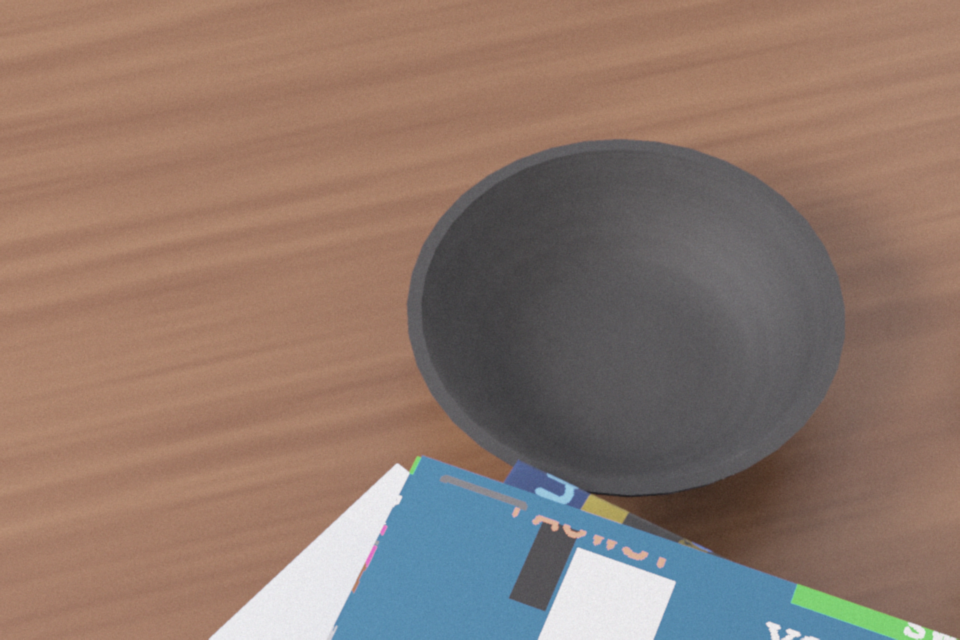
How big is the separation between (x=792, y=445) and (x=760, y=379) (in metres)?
0.015

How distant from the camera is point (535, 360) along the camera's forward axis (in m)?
0.419

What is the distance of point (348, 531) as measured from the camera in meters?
0.349

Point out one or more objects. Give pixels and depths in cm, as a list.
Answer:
- bowl (626, 316): 42.6 cm

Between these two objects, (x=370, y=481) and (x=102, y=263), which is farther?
(x=102, y=263)

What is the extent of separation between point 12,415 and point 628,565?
6.15 inches

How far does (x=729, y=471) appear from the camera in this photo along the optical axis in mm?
378

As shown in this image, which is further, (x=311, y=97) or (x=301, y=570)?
(x=311, y=97)

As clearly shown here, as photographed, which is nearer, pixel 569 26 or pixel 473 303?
pixel 473 303

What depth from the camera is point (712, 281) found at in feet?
1.403

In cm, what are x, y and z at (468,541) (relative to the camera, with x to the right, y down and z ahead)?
(-0.2, 3.8, 33.1)

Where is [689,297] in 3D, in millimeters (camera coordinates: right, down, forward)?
(46, -5, 428)

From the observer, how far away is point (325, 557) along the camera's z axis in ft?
1.136

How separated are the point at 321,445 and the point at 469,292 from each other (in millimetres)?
46

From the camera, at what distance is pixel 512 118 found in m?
0.465

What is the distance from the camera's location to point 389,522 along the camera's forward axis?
0.333m

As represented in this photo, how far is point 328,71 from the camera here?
47.5 centimetres

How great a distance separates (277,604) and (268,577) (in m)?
0.054
